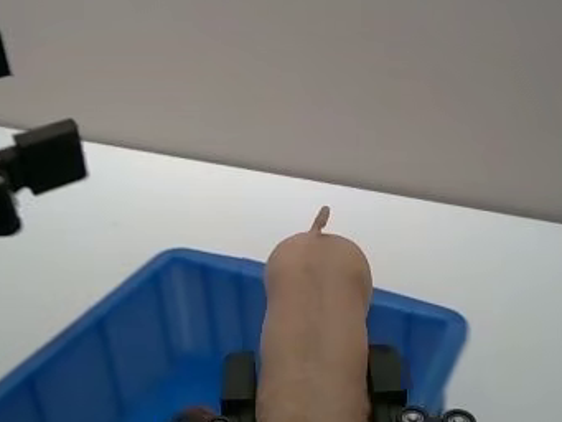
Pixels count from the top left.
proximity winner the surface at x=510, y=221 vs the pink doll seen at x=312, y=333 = the pink doll seen at x=312, y=333
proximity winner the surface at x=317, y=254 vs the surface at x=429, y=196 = the surface at x=317, y=254
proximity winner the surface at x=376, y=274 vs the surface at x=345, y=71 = the surface at x=376, y=274
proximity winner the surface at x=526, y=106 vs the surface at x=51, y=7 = the surface at x=526, y=106
